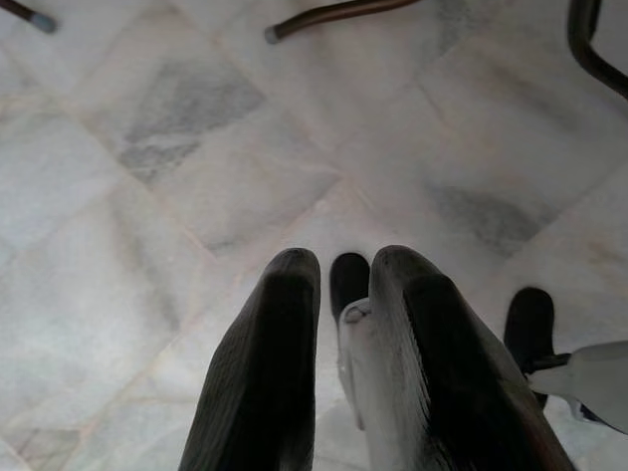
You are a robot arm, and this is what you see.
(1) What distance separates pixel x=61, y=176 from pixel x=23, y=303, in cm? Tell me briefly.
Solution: approx 22.1 cm
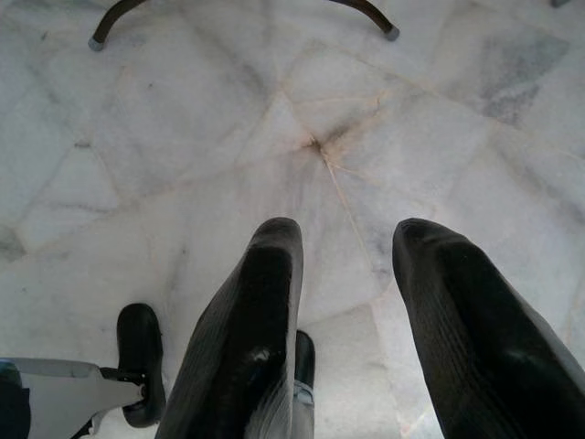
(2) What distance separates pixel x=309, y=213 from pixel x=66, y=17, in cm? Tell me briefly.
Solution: approx 70.7 cm
